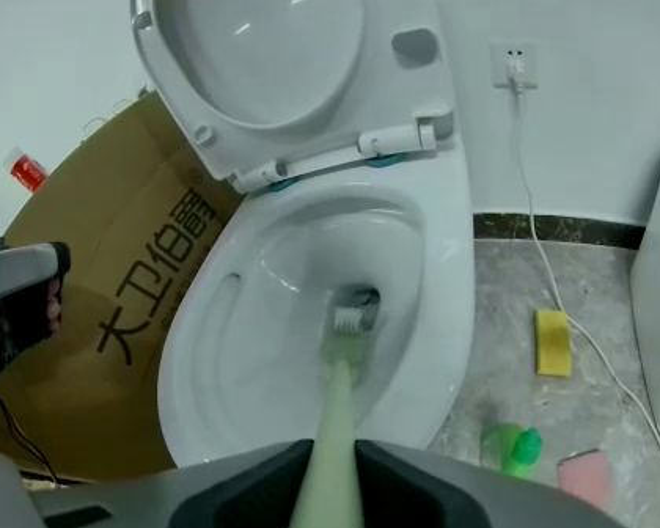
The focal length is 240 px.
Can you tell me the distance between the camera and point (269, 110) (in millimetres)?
296

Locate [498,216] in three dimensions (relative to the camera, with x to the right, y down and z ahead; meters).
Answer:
(0.437, -0.144, 0.554)

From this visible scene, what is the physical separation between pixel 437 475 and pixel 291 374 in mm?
311

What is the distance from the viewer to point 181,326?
0.907 ft

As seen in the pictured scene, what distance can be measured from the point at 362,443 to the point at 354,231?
0.32m

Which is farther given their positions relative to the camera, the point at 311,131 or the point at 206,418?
the point at 311,131

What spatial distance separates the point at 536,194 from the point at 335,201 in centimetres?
50.9

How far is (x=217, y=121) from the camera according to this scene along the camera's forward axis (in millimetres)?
312

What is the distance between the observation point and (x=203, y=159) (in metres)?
0.36

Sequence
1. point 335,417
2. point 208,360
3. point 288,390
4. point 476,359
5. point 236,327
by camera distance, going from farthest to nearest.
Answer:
point 476,359, point 236,327, point 288,390, point 208,360, point 335,417

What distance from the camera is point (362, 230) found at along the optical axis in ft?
1.20

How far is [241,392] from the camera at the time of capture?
0.899 ft

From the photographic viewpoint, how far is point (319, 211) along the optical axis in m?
0.37

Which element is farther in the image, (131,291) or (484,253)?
(484,253)

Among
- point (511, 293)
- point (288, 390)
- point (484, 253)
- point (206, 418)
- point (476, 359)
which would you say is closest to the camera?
point (206, 418)

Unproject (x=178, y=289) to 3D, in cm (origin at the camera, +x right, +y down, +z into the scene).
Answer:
(-28.2, 3.8, 40.1)

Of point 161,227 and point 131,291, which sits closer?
point 131,291

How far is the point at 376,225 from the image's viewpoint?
34.7 centimetres

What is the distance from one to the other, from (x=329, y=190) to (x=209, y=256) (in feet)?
0.67

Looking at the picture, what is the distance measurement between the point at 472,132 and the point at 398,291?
0.39m

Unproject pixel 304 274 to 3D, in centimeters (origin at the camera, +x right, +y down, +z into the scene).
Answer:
(-4.6, 1.8, 42.2)

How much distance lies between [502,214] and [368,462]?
2.219 feet

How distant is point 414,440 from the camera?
0.10 meters
